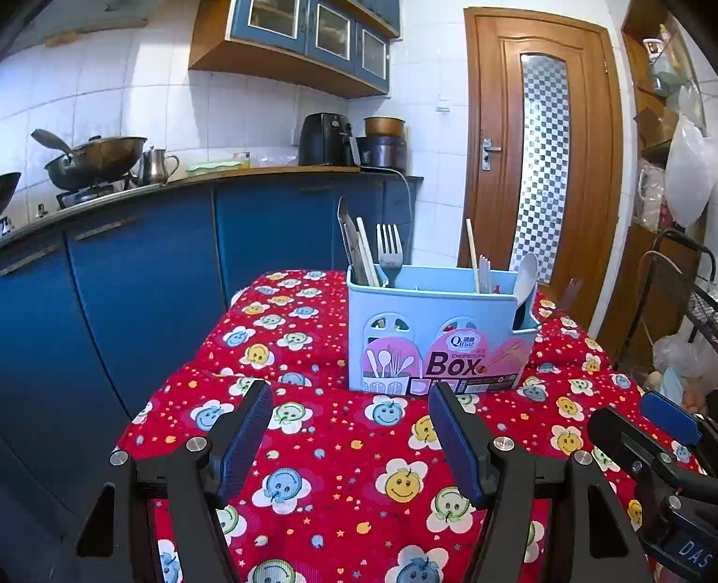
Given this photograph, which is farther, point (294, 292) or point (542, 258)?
point (542, 258)

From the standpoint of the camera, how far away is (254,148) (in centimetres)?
118.8

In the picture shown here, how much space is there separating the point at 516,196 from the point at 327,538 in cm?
159.1

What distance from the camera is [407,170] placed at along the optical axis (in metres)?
1.590

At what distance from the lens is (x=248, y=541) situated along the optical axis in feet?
0.394

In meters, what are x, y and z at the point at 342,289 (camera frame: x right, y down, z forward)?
(-0.028, -0.003, 0.488)

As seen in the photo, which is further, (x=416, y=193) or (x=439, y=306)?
(x=416, y=193)

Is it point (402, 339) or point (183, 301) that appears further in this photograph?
point (183, 301)

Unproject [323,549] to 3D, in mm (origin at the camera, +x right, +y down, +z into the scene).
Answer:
(-21, 156, 122)

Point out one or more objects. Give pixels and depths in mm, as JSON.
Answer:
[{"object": "white spoon", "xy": [526, 275], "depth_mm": 271}, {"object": "red flowered tablecloth", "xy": [341, 457], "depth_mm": 193}, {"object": "metal fork", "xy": [390, 258], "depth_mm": 275}, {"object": "wooden door", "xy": [543, 144], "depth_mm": 1125}, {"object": "light blue utensil box", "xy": [435, 317], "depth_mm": 230}]

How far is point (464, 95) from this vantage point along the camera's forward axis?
124.8 centimetres

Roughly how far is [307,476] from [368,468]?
45mm

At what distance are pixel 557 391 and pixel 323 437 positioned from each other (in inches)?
9.83

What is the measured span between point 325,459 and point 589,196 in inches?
63.50

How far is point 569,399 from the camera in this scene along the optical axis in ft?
0.780

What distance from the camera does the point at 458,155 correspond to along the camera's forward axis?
1.404 metres

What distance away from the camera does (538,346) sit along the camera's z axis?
12.96 inches

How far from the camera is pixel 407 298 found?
225mm
